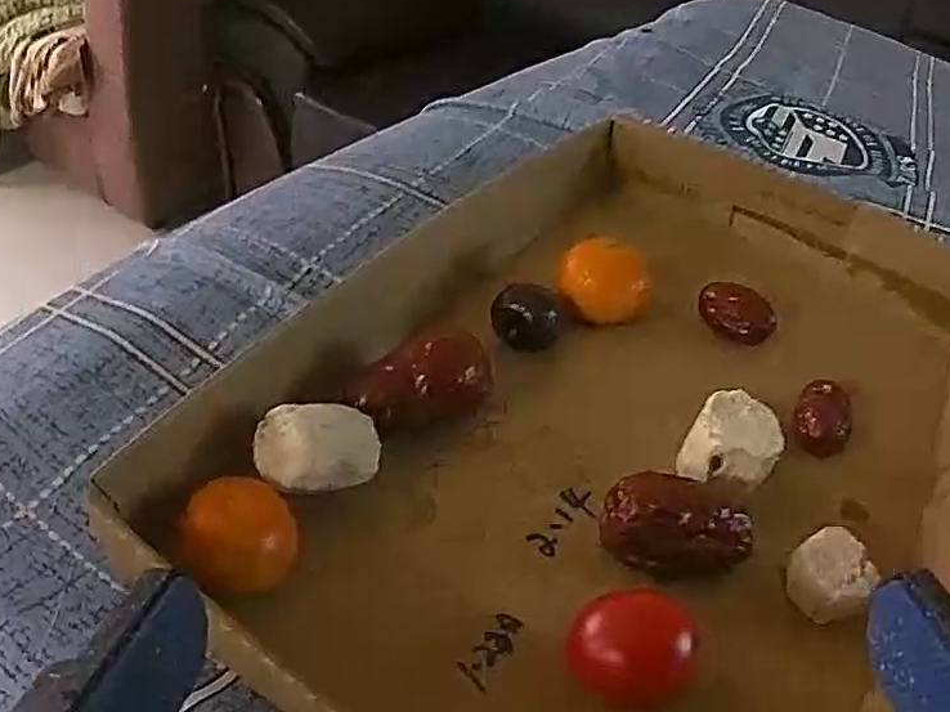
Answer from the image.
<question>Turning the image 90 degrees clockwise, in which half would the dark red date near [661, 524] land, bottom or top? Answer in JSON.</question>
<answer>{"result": "bottom"}</answer>
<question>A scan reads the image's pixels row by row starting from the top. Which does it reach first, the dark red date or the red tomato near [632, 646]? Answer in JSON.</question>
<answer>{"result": "the dark red date"}</answer>
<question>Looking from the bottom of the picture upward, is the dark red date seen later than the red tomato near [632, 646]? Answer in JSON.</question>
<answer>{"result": "yes"}</answer>
